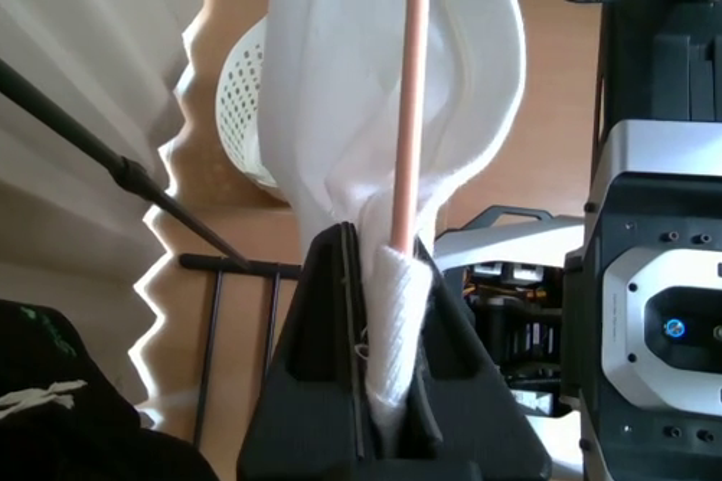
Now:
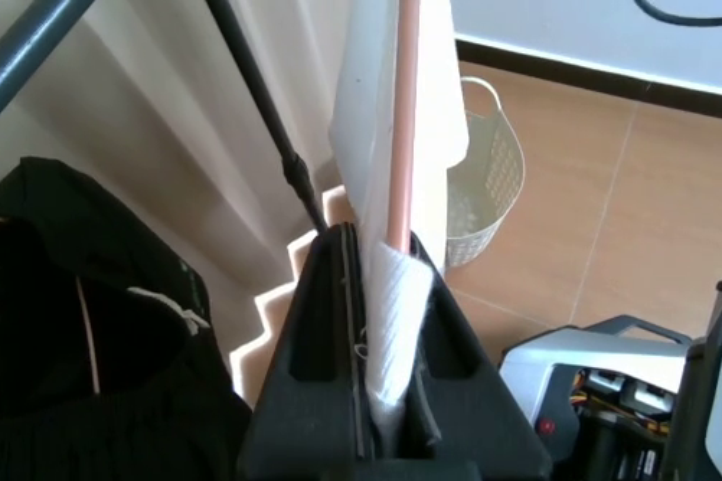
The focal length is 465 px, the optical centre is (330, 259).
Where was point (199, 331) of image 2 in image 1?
[75, 399]
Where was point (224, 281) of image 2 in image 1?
[88, 286]
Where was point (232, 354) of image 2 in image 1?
[131, 352]
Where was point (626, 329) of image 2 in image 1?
[496, 218]
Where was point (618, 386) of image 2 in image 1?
[499, 270]
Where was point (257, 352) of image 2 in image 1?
[155, 339]
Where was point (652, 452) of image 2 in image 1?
[536, 325]
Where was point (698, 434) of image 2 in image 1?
[594, 358]
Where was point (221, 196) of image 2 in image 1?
[47, 201]
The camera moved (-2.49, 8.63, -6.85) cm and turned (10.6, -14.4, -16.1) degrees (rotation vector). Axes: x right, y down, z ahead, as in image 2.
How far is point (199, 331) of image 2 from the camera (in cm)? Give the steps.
Same point in image 1: (75, 399)
Lens distortion: small
Corrected for the turn = (75, 399) rotated by (-10.6, 14.4, 16.1) degrees = (162, 418)
Parallax in y = 418 - 331 = 87 px
Pixels from centre = 418 - 259 = 159 px
Depth = (focal length * move down - pixels from centre * move ahead) / parallax = (465 * 8.63 - 159 * (-6.85)) / 87 = (4012.95 - (-1089.15)) / 87 = 5102.1 / 87 = 58.6 cm
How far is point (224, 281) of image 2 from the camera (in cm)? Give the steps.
Same point in image 1: (88, 286)
Lens distortion: small
Corrected for the turn = (88, 286) rotated by (-10.6, 14.4, 16.1) degrees = (209, 319)
Parallax in y = 319 - 281 = 38 px
Pixels from centre = 319 - 259 = 60 px
Depth = (focal length * move down - pixels from centre * move ahead) / parallax = (465 * 8.63 - 60 * (-6.85)) / 38 = (4012.95 - (-411)) / 38 = 4423.95 / 38 = 116.4 cm
